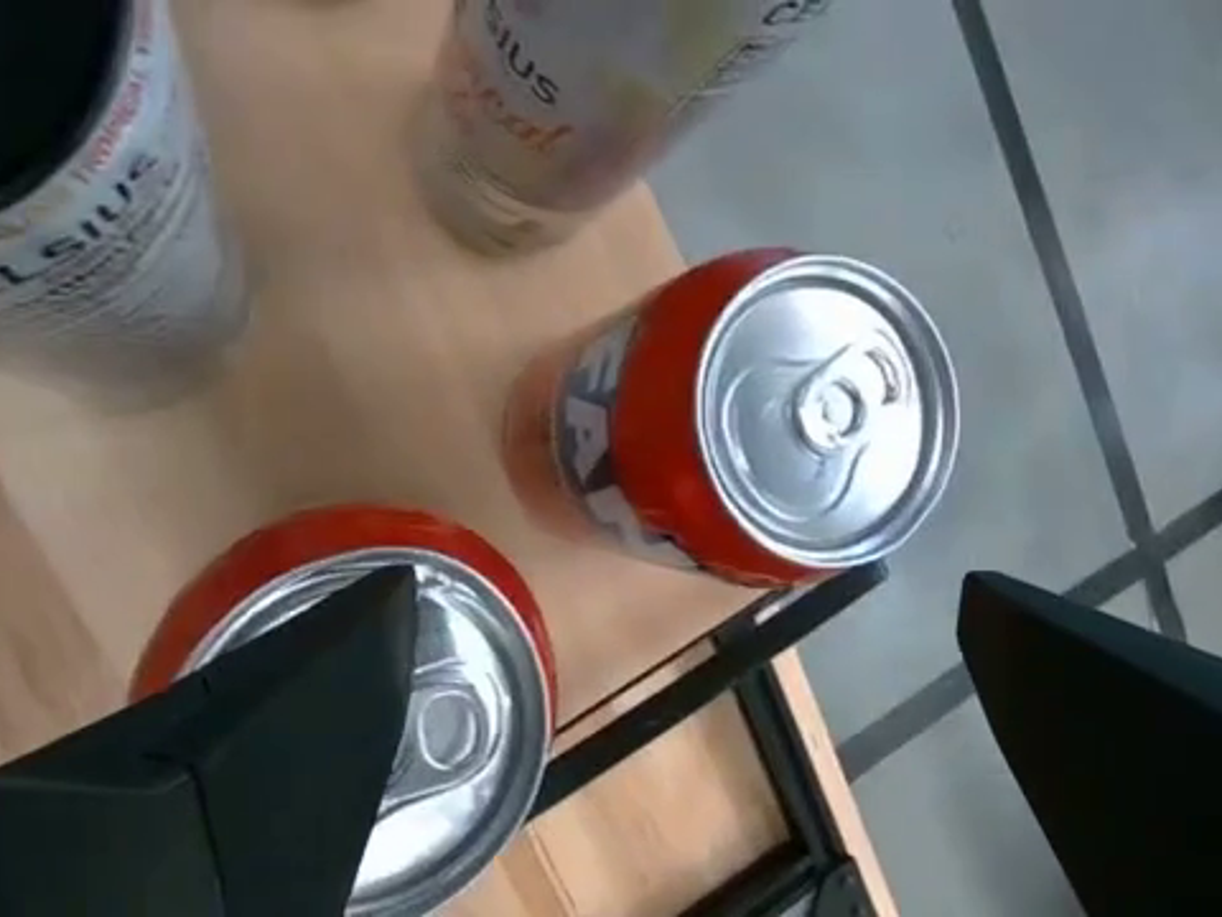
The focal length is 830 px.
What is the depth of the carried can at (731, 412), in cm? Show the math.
True size ~ 5.7 cm
Edges: (731, 255), (731, 579)
Size in the image = 579 - 255 = 324 px
Distance = focal length * true size / size in the image = 830 * 5.7 / 324 = 14.6 cm
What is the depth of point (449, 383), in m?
0.239
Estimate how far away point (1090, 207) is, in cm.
175.4
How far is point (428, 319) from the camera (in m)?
0.237
